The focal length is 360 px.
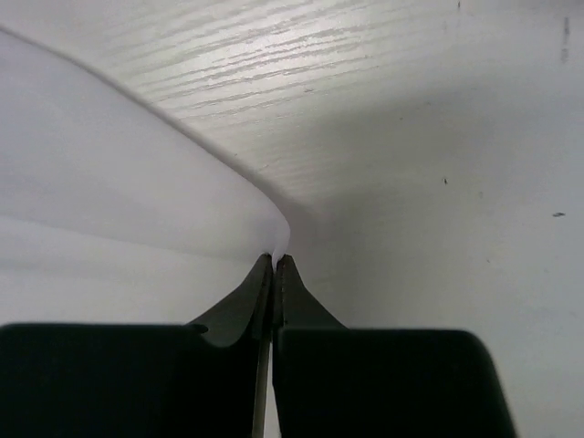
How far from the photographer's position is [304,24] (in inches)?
5.31

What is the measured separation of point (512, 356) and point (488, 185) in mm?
91

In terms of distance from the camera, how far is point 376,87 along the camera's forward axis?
141 millimetres

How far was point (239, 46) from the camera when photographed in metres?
0.139

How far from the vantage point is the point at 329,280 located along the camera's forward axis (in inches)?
6.67

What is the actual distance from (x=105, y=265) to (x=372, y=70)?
0.495ft

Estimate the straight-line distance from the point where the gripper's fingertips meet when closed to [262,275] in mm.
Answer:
32

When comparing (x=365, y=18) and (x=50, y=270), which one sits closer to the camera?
(x=365, y=18)

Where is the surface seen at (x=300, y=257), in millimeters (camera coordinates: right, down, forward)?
(4, 15, 167)

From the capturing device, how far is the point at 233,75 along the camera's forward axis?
14.2 centimetres

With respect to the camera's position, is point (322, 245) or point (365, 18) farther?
point (322, 245)

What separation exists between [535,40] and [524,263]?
0.092 m

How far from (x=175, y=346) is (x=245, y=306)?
58 mm

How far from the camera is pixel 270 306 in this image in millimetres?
92

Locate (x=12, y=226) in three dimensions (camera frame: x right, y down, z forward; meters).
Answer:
(-0.135, 0.001, 0.171)

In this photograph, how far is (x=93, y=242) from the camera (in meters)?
0.170

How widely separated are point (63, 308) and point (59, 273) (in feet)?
0.069

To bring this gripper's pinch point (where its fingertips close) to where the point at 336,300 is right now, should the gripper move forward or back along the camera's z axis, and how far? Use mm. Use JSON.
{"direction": "forward", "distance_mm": 23}

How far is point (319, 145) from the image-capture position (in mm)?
149

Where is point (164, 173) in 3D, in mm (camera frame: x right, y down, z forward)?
(-56, -22, 157)

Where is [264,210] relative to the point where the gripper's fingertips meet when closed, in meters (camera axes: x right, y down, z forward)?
(-0.006, -0.023, 0.011)

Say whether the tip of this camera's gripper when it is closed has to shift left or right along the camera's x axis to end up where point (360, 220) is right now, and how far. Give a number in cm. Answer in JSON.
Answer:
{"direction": "right", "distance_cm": 3.7}

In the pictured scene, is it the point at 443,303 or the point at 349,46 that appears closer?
the point at 349,46

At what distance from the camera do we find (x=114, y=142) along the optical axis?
154mm

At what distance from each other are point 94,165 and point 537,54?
0.611ft
